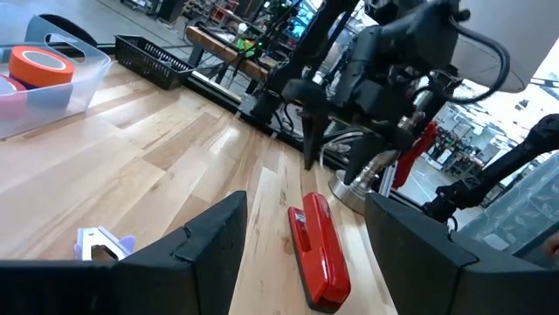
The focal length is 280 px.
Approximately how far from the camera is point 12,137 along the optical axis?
304 mm

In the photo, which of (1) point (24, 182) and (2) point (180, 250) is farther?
(1) point (24, 182)

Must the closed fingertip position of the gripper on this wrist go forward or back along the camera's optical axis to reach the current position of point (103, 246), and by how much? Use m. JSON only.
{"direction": "forward", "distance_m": 0.131}

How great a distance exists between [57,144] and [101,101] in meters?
0.15

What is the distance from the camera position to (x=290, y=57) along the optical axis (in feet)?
2.22

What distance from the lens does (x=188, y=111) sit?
1.993ft

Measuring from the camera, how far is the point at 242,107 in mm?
760

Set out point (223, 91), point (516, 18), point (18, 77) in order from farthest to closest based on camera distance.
point (223, 91) → point (516, 18) → point (18, 77)

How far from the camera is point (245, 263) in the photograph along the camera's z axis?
1.091 feet

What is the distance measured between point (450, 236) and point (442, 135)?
505.6 centimetres

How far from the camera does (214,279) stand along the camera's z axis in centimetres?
7.1

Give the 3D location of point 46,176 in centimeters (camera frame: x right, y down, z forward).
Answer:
(-23.9, 1.7, 28.5)

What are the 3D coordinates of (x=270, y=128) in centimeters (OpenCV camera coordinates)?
(-3.0, -8.4, 75.2)

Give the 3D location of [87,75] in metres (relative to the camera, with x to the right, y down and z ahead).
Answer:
(-0.260, -0.113, 0.375)

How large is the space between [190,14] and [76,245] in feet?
16.31

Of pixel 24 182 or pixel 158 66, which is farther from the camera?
pixel 158 66

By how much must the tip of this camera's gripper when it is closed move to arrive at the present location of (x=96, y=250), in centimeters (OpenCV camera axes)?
(-16.6, 5.7, 12.6)

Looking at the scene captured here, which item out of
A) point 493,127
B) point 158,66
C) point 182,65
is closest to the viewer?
point 158,66

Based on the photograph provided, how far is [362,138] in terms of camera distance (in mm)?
411

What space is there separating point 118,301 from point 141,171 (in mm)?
371

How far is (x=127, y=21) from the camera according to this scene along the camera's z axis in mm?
3797

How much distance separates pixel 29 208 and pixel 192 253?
27.8 centimetres

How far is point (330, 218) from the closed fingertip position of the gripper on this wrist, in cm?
31.1

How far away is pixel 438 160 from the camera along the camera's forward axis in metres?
4.44

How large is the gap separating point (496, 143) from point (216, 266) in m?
5.15

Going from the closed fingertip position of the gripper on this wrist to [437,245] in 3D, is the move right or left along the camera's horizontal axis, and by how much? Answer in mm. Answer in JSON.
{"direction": "right", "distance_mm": 26}

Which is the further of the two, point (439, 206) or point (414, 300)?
point (439, 206)
